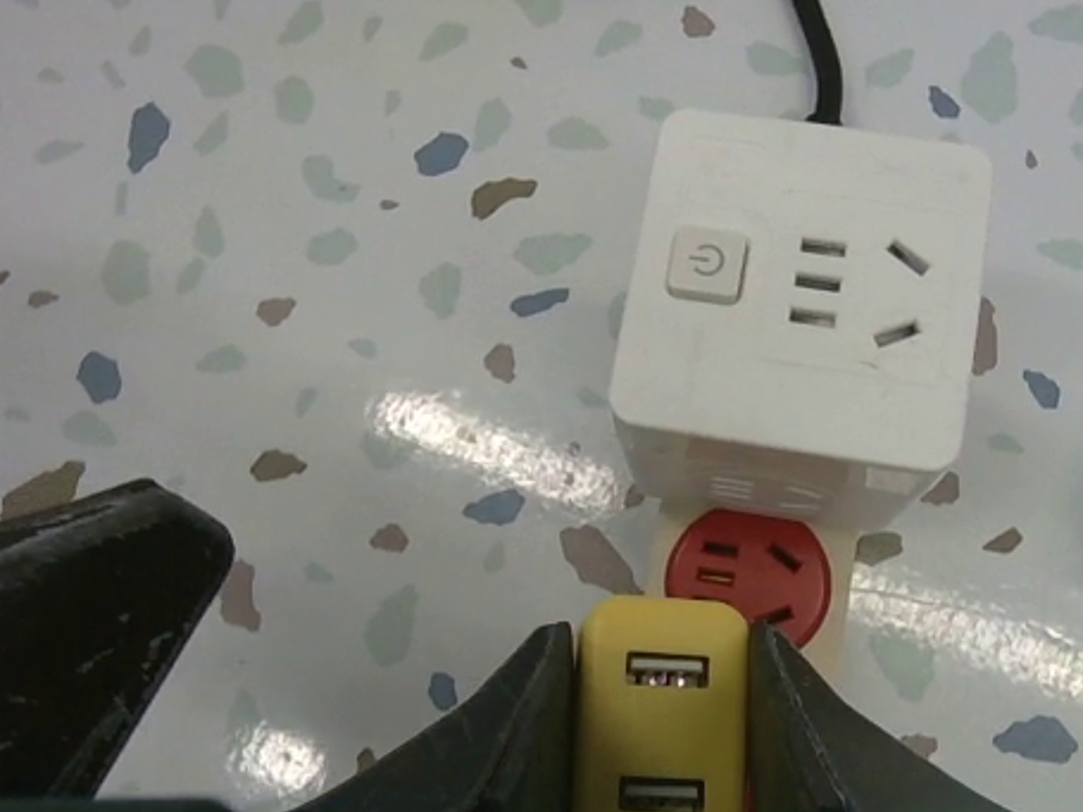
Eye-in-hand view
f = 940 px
Sweeping a ruler's edge top-to-bottom across the picture, which object does it meet first, the white adapter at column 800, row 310 or the yellow plug? the white adapter
Which way should I slide the picture under the crop box to centre the white adapter, left or right? left
To back away from the white adapter, should the gripper move toward the right or left side of the image? left
If the image is revealed gradually from the bottom up, which of the yellow plug or the white adapter appears last? the white adapter
